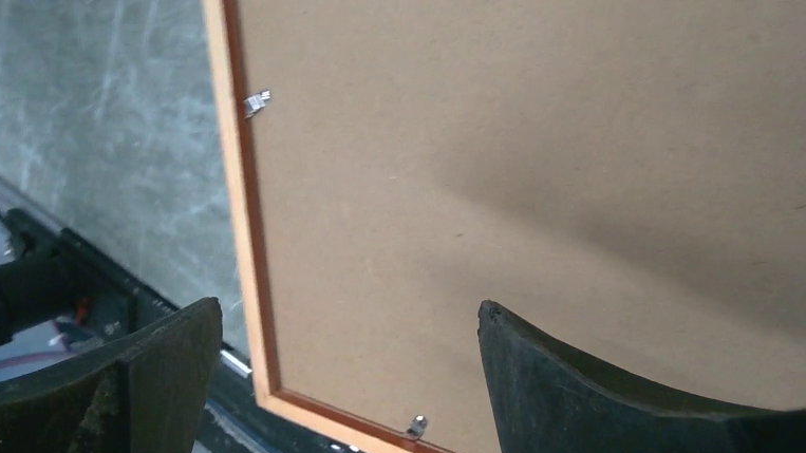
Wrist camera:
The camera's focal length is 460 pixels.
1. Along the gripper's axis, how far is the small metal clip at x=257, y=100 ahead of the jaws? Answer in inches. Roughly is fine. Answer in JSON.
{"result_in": 6}
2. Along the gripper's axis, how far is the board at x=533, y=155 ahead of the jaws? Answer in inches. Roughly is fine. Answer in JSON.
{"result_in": 3}
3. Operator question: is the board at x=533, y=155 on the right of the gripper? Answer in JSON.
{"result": true}
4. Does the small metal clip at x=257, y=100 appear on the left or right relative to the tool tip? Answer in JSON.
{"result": "left"}
